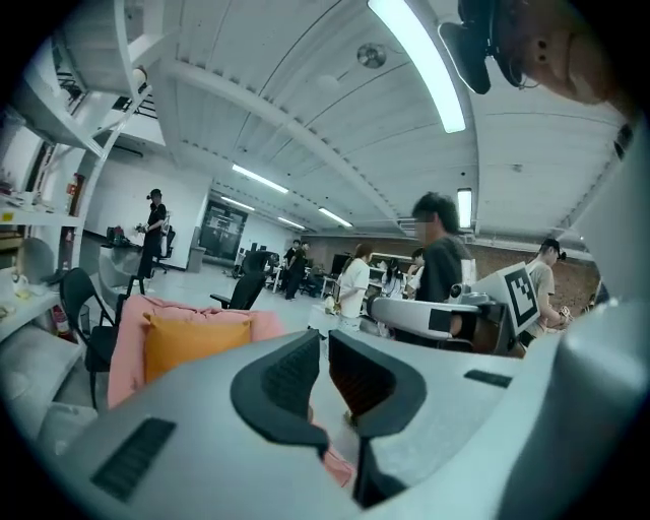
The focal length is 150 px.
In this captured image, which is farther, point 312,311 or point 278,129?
point 312,311

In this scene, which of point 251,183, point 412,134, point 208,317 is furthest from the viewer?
point 251,183

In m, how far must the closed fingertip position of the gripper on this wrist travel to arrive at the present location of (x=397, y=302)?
0.065

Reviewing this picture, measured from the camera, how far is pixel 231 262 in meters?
4.781

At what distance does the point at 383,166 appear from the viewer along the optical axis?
2.176 metres

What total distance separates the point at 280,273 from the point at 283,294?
63.8 centimetres

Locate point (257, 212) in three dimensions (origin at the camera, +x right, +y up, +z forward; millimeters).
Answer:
(-2232, 1517, 4862)

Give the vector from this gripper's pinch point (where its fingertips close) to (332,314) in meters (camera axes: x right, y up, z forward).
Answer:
(0.136, -0.834, 2.187)

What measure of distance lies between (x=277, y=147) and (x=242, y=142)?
69.2 cm

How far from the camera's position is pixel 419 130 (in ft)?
4.272

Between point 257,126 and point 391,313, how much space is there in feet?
9.225

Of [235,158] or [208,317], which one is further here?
[235,158]

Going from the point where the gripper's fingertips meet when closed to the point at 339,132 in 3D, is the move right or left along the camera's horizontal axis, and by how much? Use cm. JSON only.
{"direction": "right", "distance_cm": 21.3}

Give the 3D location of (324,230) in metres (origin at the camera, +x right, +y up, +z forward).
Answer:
(0.041, 0.977, 5.397)

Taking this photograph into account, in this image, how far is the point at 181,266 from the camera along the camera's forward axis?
3.291m

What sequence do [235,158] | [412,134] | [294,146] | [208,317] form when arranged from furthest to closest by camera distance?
[235,158], [294,146], [412,134], [208,317]

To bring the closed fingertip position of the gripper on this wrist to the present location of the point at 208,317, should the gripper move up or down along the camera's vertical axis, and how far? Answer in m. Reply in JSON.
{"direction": "down", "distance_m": 0.186}

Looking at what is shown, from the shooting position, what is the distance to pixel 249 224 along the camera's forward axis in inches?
190.63

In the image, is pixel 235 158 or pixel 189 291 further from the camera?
pixel 235 158

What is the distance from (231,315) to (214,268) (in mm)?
5154

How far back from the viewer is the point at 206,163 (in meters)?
2.790

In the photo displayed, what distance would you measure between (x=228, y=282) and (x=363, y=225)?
175.48 inches

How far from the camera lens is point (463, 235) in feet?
9.121

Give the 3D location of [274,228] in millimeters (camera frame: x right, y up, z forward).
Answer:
(-1693, 1027, 5161)

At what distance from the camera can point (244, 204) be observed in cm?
456.3

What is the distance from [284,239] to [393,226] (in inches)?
143.95

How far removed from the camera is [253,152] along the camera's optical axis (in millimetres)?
2481
